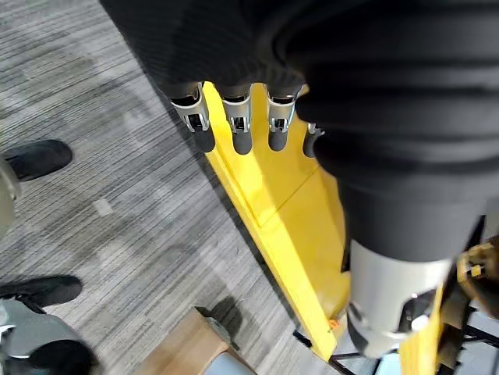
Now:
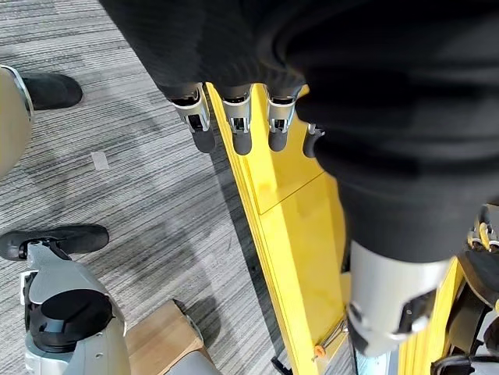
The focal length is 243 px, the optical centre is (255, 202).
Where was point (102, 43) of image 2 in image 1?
[76, 95]
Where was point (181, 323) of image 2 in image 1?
[206, 330]
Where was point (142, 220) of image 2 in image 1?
[153, 249]
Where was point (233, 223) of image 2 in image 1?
[237, 228]
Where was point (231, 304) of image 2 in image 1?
[248, 297]
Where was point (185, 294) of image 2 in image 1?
[206, 299]
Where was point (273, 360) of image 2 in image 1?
[294, 333]
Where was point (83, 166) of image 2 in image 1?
[88, 216]
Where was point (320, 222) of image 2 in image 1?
[318, 215]
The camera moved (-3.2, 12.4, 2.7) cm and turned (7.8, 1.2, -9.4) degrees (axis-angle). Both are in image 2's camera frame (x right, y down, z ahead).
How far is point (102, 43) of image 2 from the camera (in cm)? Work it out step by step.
Match in image 1: (76, 95)
Lens distortion: small
Without the rotation = (76, 95) rotated by (-7.8, -1.2, 9.4) degrees = (95, 105)
Shift in y = 105 - 43 = 62 px
Pixels from centre = 105 - 202 = -97 px
Depth = (focal length * move down - pixels from centre * move ahead) / shift = (243 * 12.4 - (-97) * 2.7) / 62 = (3013.2 - (-261.9)) / 62 = 3275.1 / 62 = 52.8 cm
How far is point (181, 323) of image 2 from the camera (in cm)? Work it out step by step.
Match in image 1: (206, 330)
Lens distortion: small
Without the rotation = (206, 330) rotated by (-7.8, -1.2, 9.4) degrees = (171, 365)
Shift in y = 365 - 323 = 42 px
Pixels from centre = 365 - 202 = 163 px
Depth = (focal length * move down - pixels from centre * move ahead) / shift = (243 * 12.4 - 163 * 2.7) / 42 = (3013.2 - 440.1) / 42 = 2573.1 / 42 = 61.3 cm
